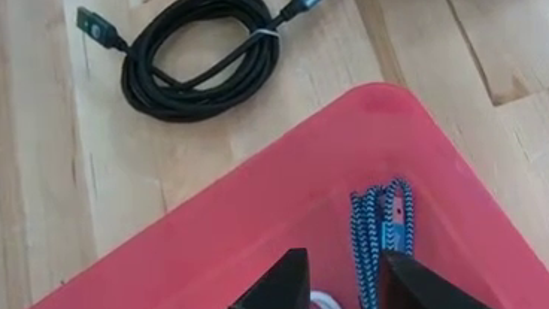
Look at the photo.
(1) Check the distance from my fingertips to the pink bin at x=279, y=226.
Solution: 13.6 cm
